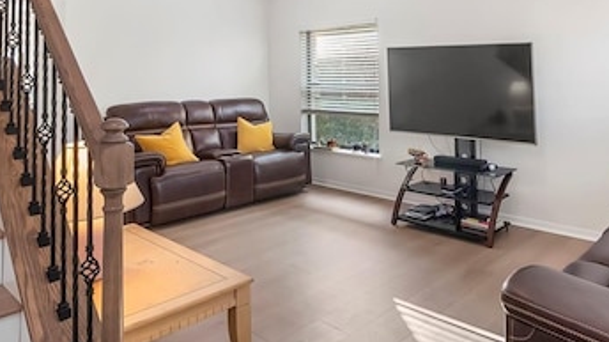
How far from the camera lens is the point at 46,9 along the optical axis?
1.79 meters

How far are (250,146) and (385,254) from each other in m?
2.61

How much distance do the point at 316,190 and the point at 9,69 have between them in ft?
13.7

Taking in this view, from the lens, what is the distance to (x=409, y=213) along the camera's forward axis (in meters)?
4.57

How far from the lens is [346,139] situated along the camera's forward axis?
620 centimetres

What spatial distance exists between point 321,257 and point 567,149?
7.26ft

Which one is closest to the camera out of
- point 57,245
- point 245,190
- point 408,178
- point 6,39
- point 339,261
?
point 57,245

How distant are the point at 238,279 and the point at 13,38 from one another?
4.68ft

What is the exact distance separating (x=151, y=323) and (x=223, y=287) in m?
0.33

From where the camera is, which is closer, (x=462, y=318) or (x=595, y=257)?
(x=595, y=257)

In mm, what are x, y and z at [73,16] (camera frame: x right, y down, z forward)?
(-2292, -1576, 5416)

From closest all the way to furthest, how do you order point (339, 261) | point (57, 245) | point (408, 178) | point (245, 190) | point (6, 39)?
point (57, 245) < point (6, 39) < point (339, 261) < point (408, 178) < point (245, 190)

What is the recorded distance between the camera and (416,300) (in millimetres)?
3035

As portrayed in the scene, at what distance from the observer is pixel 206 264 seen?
8.42 ft

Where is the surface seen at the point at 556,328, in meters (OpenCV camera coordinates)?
(0.70, 0.44, 1.34)

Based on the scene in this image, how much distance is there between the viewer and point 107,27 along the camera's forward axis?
5643 millimetres

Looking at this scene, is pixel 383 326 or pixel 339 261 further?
pixel 339 261

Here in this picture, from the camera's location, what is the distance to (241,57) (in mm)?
6723

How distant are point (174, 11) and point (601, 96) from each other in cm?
471

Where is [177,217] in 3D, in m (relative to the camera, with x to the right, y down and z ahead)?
(-1.14, 0.42, 4.98)

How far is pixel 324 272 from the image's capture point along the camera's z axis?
11.7 ft

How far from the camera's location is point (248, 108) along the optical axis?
6409mm
